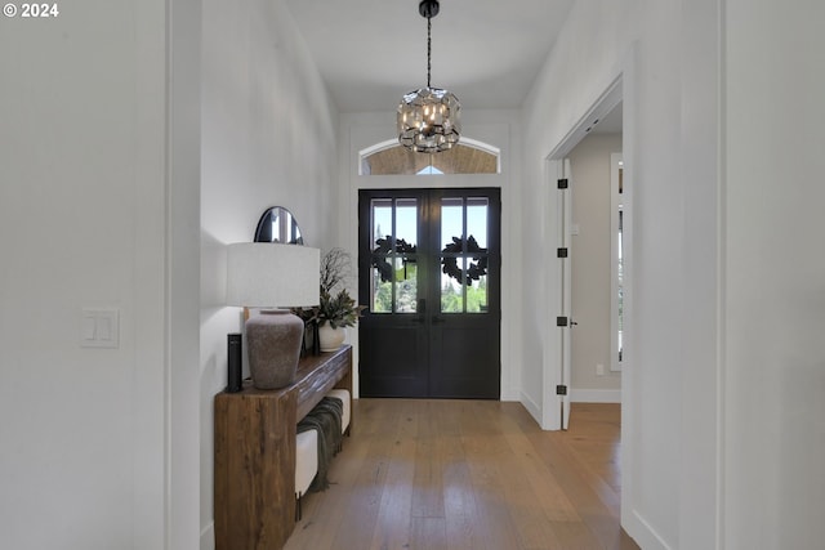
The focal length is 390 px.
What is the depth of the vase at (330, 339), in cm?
296.1
